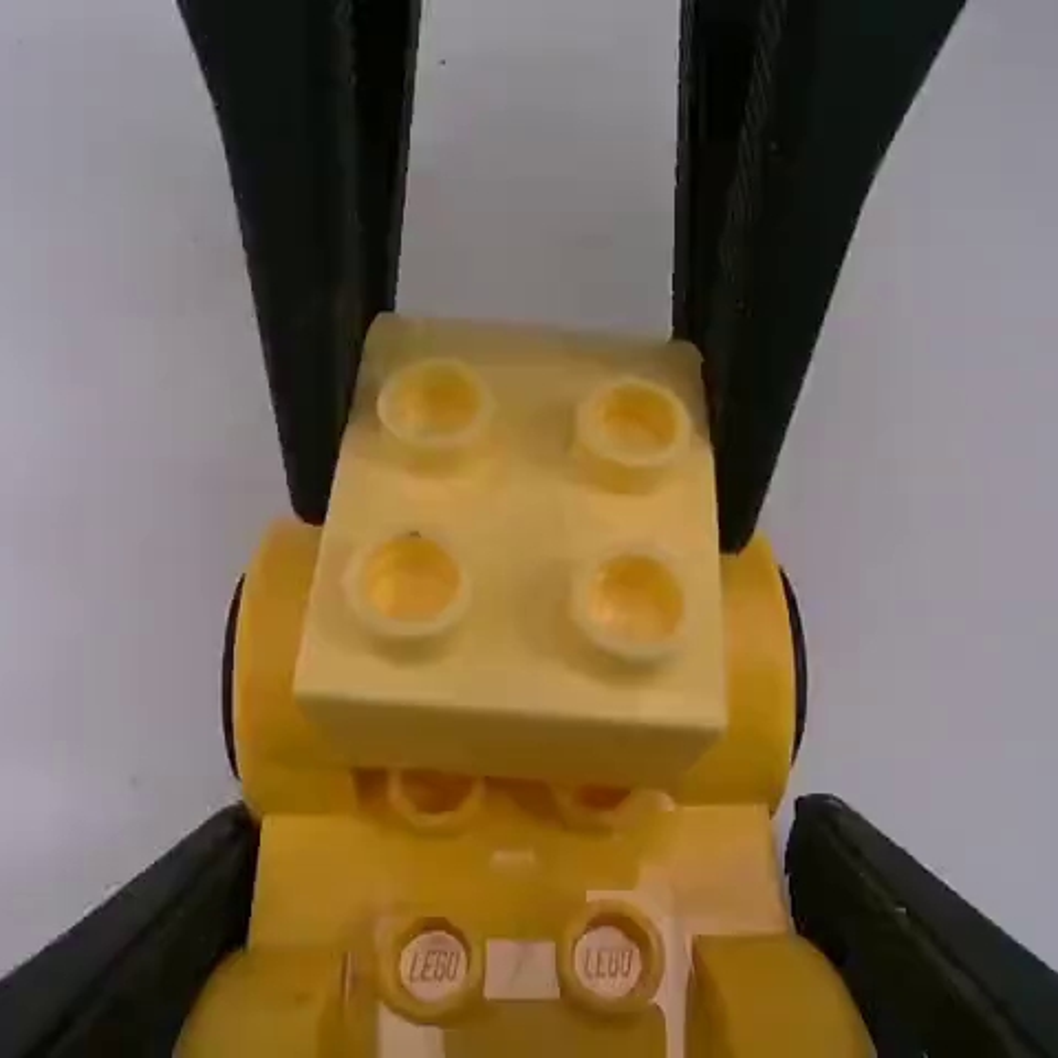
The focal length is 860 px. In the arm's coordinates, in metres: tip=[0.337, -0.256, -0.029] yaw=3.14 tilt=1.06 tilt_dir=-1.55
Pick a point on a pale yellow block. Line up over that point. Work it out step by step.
Pale yellow block: pixel (521, 499)
Where the gripper would land: (530, 849)
Error right in the image ≈ 0.001 m
Error up in the image ≈ 0.019 m
Image right, in the arm's axes = (cos(yaw), sin(yaw)) = (cos(3.14), sin(3.14)) = (-1.000, 0.002)
Image up, in the arm's axes = (-sin(yaw), cos(yaw)) = (-0.002, -1.000)
Move = error right × image right + error up × image up = 0.001 × (-1.000, 0.002) + 0.019 × (-0.002, -1.000) = (-0.001, -0.019) m
Goal = tip + move = (0.337, -0.256) + (-0.001, -0.019) = (0.336, -0.275) m
Length of the move = √((-0.001)² + (-0.019)²) = 0.019 m
Lined up before moving (within 0.02 m)? 0.019 < 0.02, so yes
